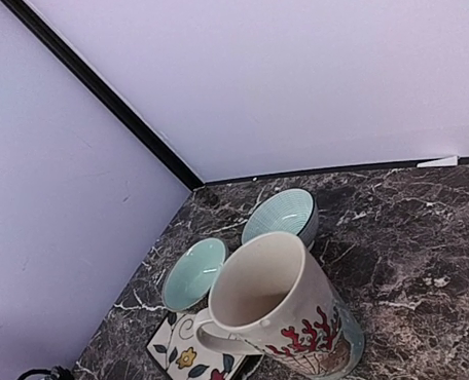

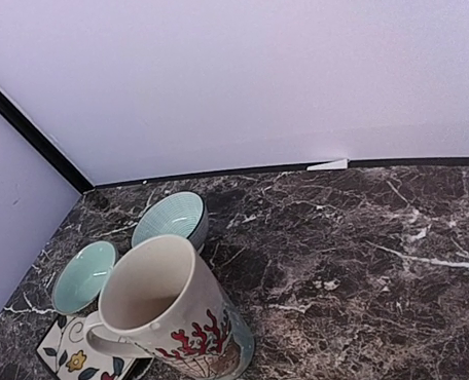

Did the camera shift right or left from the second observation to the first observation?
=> Left.
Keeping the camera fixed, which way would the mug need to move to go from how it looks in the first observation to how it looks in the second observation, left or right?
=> Left.
